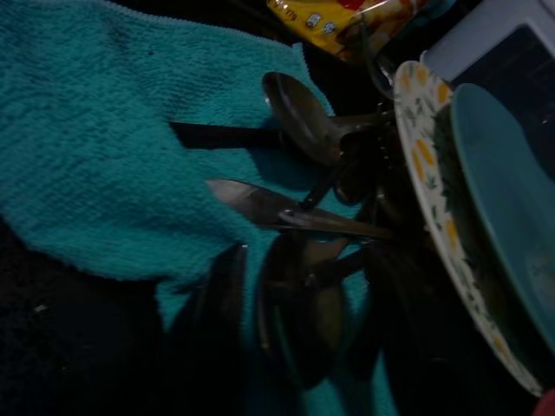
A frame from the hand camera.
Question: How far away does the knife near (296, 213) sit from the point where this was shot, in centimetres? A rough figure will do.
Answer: 12

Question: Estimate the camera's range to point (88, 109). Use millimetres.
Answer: 101

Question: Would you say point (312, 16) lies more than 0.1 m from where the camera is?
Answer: yes

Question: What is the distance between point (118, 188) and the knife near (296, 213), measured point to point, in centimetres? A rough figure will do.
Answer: 6

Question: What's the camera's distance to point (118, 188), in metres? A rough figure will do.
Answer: 0.10

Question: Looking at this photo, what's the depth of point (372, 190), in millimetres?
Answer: 176

